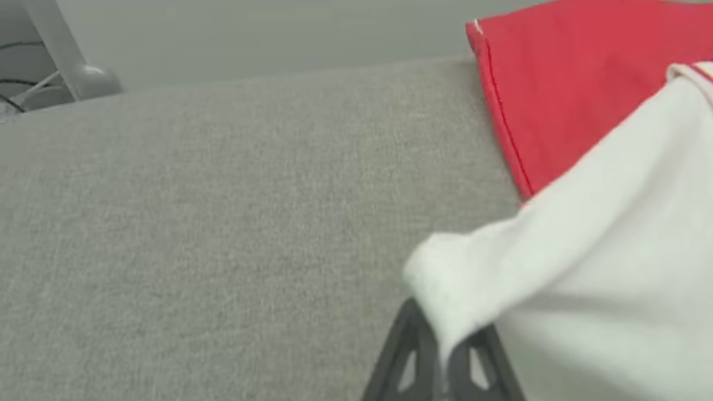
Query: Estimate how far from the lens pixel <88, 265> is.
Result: Depth: 25.5 centimeters.
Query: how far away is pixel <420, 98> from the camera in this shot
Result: Its depth is about 32.4 centimeters.
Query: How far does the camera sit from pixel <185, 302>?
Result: It's 23.2 centimeters away.
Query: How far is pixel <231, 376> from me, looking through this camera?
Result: Around 20.5 centimeters.
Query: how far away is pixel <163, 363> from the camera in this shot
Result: Its depth is about 21.4 centimeters.
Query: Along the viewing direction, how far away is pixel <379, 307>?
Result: I'd estimate 21.8 centimeters.
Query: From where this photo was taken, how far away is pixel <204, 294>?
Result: Somewhere near 23.3 centimeters.
